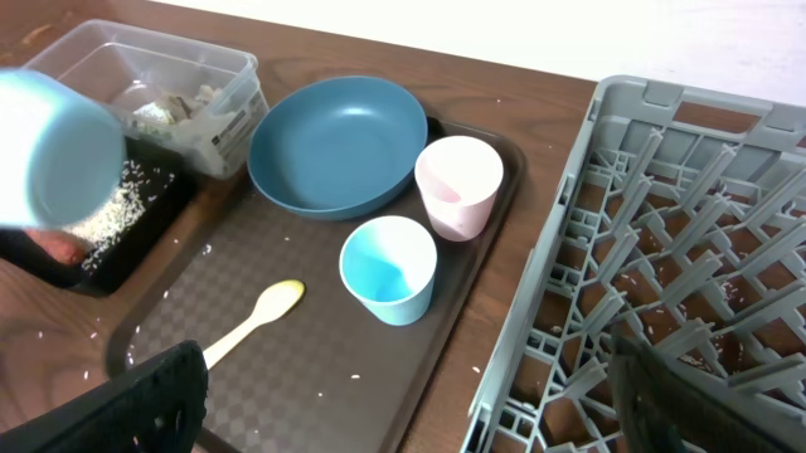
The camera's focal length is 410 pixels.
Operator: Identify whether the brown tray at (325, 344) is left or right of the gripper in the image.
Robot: I'd say left.
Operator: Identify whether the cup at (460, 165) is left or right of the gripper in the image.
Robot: I'd say right.
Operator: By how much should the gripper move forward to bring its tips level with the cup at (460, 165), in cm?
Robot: Around 30.0 cm forward.
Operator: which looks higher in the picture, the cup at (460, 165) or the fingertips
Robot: The cup at (460, 165) is higher in the picture.
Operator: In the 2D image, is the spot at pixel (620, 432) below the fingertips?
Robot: Yes.
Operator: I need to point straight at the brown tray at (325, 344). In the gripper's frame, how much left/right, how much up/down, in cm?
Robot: Shift 6.9 cm left and 18.3 cm down.
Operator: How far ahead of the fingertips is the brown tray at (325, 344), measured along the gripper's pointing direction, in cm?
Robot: Looks like 22.2 cm.
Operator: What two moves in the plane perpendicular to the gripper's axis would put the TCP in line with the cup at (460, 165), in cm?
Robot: Move 5.5 cm right and 3.7 cm down.
